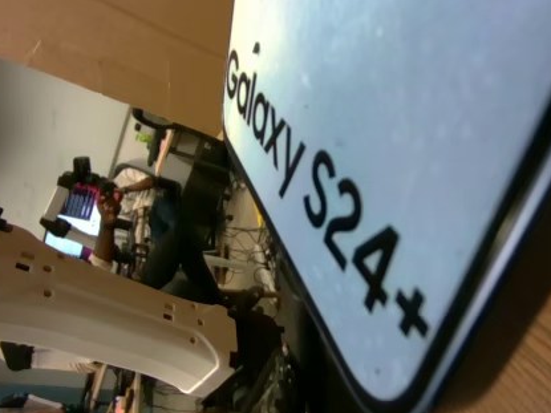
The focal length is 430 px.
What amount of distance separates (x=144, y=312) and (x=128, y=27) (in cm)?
61.3

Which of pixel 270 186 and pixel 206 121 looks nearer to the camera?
pixel 270 186

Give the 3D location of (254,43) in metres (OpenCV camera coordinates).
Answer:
(-0.003, -0.027, 0.071)

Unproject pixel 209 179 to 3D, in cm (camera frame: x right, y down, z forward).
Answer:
(-53.5, -21.7, 363.0)

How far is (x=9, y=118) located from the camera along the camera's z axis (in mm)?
3592

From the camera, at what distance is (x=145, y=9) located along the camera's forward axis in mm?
789

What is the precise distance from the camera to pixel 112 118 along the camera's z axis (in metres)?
3.746

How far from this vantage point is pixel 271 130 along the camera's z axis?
62 mm

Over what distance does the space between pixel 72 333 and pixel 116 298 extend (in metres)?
0.038

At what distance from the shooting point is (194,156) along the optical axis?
3.625 metres

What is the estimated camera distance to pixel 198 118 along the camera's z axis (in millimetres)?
858

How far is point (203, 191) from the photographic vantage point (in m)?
3.630

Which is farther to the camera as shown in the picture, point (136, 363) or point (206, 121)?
point (206, 121)

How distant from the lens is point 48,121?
11.975 ft

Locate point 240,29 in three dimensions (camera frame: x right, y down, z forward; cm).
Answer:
(-0.6, -3.1, 7.8)

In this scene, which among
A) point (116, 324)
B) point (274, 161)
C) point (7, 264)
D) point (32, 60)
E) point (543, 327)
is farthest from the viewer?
point (32, 60)

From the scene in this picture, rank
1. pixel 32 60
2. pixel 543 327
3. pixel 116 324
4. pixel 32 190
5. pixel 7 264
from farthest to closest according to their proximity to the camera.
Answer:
pixel 32 190, pixel 32 60, pixel 116 324, pixel 7 264, pixel 543 327

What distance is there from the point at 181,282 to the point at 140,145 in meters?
2.040

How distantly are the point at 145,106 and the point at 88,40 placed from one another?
140 millimetres

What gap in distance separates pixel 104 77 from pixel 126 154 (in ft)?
10.387

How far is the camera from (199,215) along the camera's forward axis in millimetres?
3639

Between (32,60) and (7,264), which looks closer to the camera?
(7,264)

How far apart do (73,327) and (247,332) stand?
0.453ft
